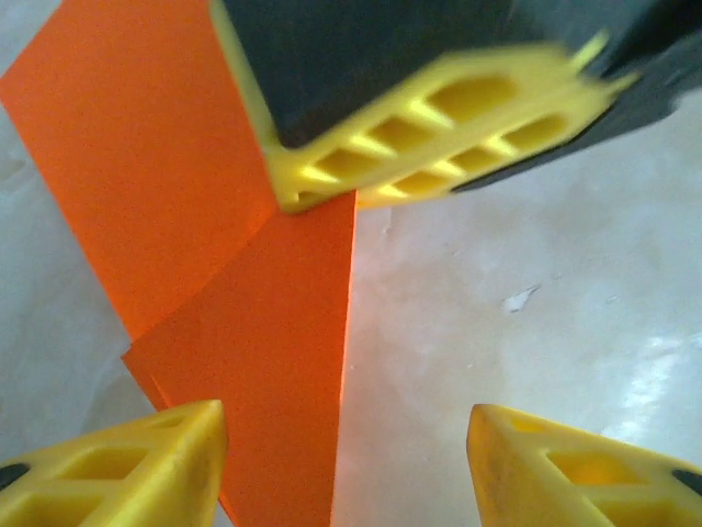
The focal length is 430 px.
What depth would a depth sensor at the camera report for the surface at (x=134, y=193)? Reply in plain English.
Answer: The surface at (x=134, y=193) is at a depth of 13.3 cm.
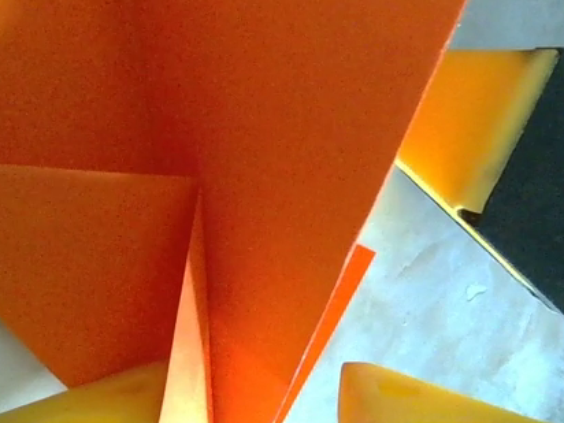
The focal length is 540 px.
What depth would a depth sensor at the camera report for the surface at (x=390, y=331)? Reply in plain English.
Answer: The surface at (x=390, y=331) is at a depth of 17.8 cm.
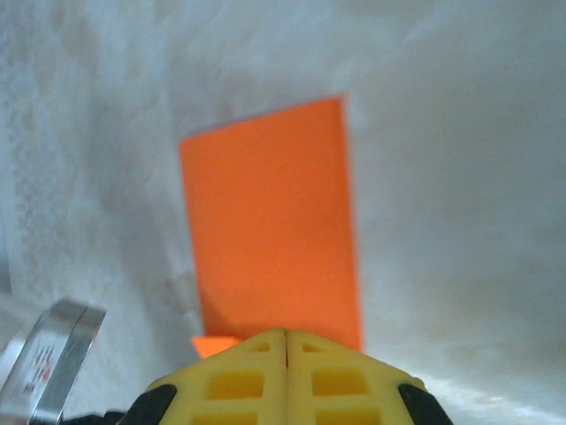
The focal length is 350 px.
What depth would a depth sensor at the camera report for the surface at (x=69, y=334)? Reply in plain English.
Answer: The surface at (x=69, y=334) is at a depth of 14.7 cm.
